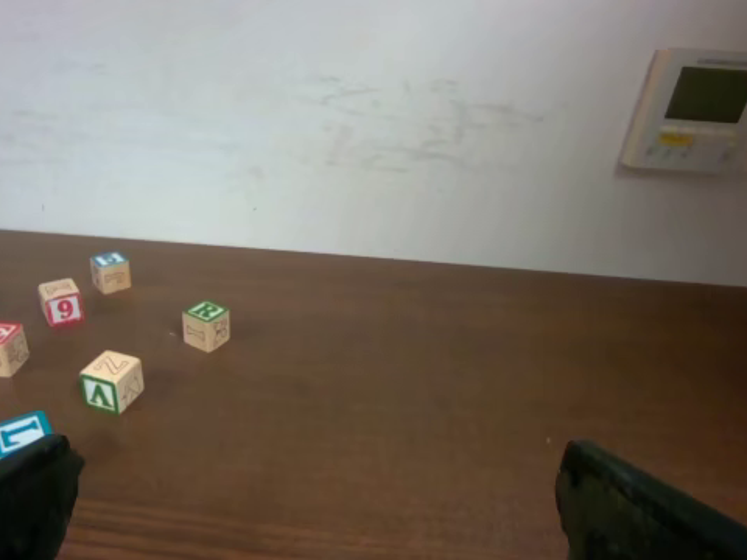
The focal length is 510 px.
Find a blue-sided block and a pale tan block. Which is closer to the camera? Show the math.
Blue-sided block: at (16, 433), depth ~ 29.8 cm
Pale tan block: at (206, 319), depth ~ 42.6 cm
Compare the depths: 29.8 < 42.6
Answer: blue-sided block
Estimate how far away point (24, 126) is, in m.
0.581
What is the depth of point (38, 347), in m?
0.425
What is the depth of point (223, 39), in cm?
53.1
